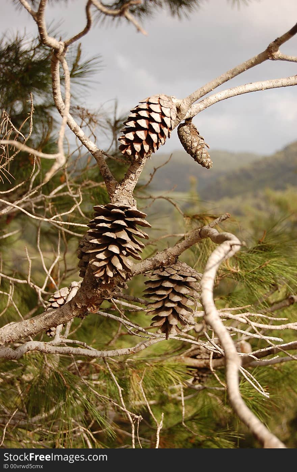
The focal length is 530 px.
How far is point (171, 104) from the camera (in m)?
0.58
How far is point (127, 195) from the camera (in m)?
0.58
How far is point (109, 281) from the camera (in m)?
0.56
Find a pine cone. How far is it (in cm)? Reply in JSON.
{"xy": [112, 241], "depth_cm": 55.4}
